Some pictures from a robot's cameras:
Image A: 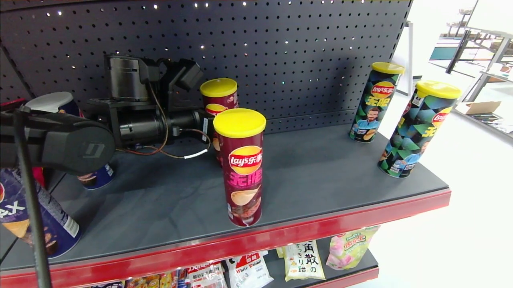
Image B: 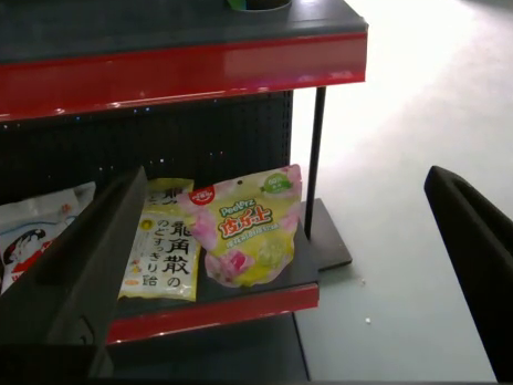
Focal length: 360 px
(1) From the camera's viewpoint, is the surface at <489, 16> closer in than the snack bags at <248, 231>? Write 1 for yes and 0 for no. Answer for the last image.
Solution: 0
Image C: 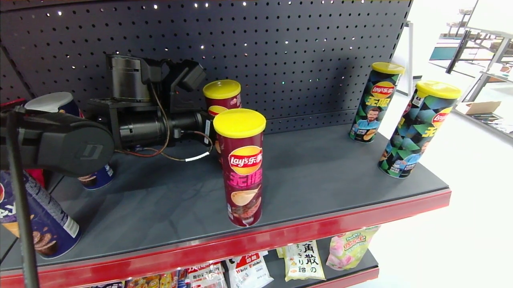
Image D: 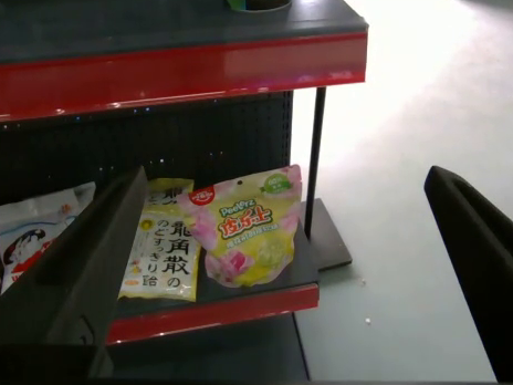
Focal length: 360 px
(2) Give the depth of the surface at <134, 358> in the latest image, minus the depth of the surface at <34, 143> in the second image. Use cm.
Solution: 21.5 cm
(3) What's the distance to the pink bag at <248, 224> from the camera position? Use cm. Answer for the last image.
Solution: 53.5 cm
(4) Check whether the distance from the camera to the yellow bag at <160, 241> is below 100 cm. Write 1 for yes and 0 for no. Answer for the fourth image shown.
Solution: 1
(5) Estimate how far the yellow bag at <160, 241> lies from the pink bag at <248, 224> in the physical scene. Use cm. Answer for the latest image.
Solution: 19.1 cm
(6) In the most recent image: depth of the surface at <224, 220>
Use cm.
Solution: 52.1 cm
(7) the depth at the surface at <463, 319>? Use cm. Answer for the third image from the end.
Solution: 102.0 cm
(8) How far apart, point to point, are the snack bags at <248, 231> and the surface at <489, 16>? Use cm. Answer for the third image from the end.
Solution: 248.7 cm
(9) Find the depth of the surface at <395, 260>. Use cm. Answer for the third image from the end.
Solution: 114.2 cm
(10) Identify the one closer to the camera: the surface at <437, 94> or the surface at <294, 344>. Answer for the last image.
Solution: The surface at <294, 344>
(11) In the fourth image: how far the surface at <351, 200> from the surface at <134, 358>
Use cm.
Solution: 85.1 cm
